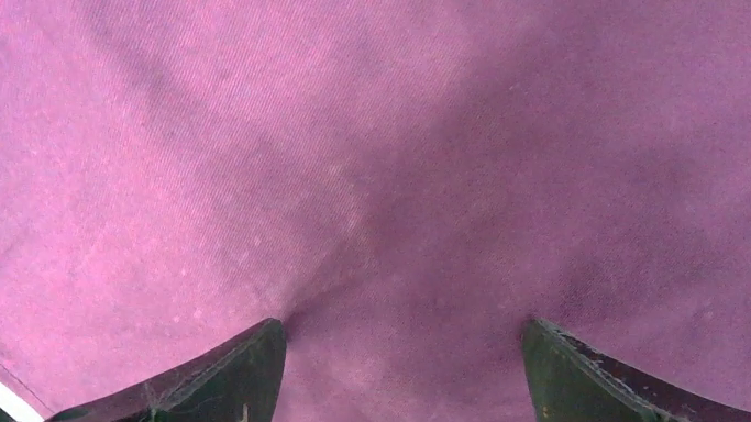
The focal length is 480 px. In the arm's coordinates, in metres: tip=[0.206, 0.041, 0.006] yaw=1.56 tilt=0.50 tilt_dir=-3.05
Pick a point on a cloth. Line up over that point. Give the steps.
Cloth: pixel (408, 173)
Spot straight below the gripper: (403, 321)
Error right in the picture ~ 0.001 m
Error up in the picture ~ 0.048 m
Picture right, in the arm's axes = (cos(yaw), sin(yaw)) = (cos(1.56), sin(1.56)) = (0.011, 1.000)
Picture up, in the arm's axes = (-sin(yaw), cos(yaw)) = (-1.000, 0.011)
Move = error right * picture right + error up * picture up = 0.001 * (0.011, 1.000) + 0.048 * (-1.000, 0.011) = (-0.048, 0.002) m
Target = tip + move = (0.206, 0.041) + (-0.048, 0.002) = (0.158, 0.043) m
Distance to move = sqrt((-0.048)**2 + 0.002**2) = 0.048 m
Lined up already (within 0.02 m)? 0.048 >= 0.02, so no
